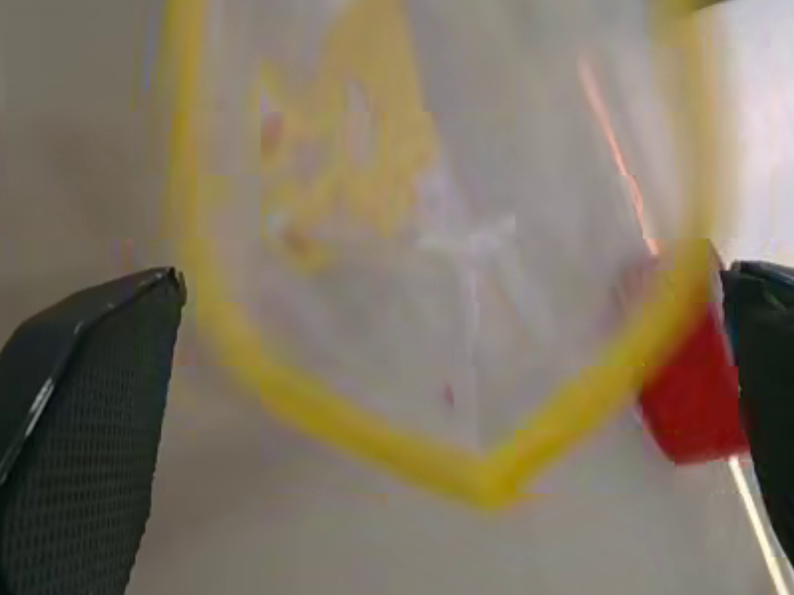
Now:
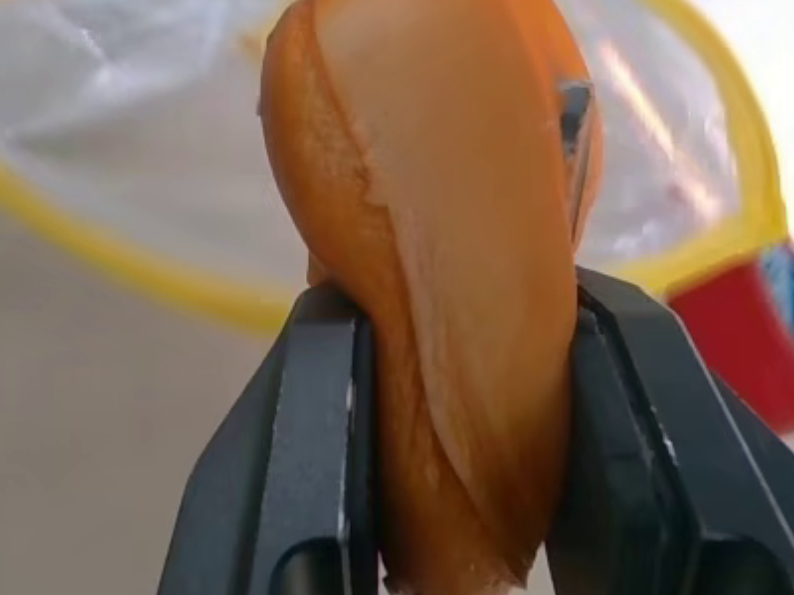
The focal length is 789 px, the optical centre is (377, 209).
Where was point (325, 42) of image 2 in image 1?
moved
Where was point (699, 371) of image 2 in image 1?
on the gripper
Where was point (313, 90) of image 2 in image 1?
moved
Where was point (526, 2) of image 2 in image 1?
moved
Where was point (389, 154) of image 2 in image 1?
moved
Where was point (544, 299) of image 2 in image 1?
moved
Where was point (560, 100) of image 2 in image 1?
moved
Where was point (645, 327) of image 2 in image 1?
on the gripper
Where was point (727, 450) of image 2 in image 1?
on the gripper
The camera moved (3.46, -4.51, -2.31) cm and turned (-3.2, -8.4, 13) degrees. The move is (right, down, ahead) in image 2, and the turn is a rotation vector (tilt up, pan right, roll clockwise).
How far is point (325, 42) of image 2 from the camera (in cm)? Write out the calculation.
Same point in image 1: it moved, so can't triangulate
Depth by eye ≈ 7.4 cm
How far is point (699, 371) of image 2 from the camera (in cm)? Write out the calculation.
Same point in image 1: it moves with the camera, so can't triangulate
Depth by eye ≈ 6.5 cm
